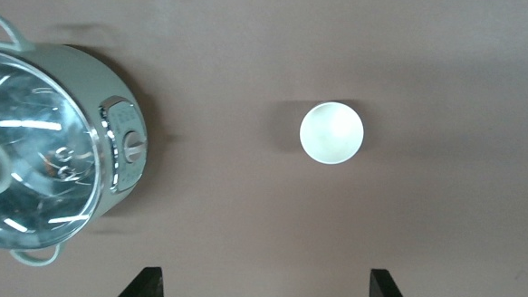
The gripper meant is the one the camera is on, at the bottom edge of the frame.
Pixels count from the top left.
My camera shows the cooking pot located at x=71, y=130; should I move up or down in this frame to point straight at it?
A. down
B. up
B
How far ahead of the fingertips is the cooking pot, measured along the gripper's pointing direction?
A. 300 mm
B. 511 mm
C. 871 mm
A
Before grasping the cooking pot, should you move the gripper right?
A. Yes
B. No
B
